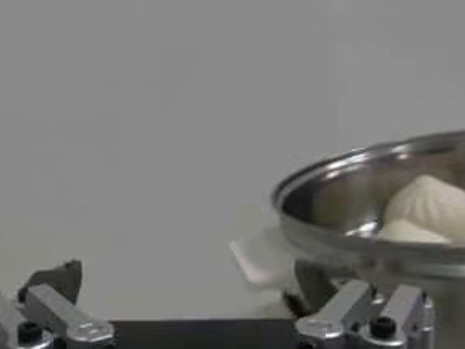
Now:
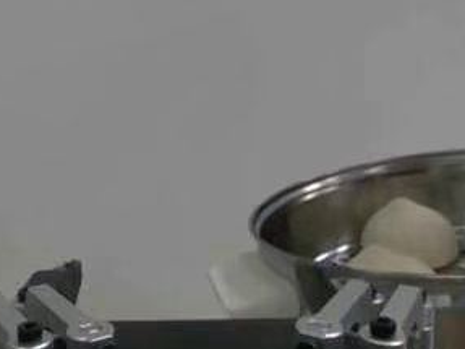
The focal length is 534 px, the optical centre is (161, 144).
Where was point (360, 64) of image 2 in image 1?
[385, 42]
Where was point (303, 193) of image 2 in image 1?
[327, 171]
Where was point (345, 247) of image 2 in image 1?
[370, 224]
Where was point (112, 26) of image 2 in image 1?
[134, 4]
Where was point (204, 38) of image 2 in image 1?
[227, 16]
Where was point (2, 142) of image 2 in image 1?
[25, 119]
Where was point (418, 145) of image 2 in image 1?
[444, 125]
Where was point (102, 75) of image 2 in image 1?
[124, 53]
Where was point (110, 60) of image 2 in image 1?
[132, 39]
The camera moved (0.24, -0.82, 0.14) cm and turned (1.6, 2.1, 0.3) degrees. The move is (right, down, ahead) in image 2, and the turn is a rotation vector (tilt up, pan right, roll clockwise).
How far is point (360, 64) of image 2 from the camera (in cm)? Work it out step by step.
Match in image 1: (385, 42)
Lens distortion: small
Corrected for the turn = (385, 42) rotated by (-1.6, -2.1, -0.3) degrees = (361, 58)
Disparity in y = 58 - 64 = -6 px, too small to triangulate
Depth ≈ 66.4 cm
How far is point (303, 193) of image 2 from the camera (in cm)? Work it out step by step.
Match in image 1: (327, 171)
Lens distortion: small
Corrected for the turn = (327, 171) rotated by (-1.6, -2.1, -0.3) degrees = (306, 185)
Disparity in y = 185 - 193 = -8 px, too small to triangulate
Depth ≈ 48.4 cm
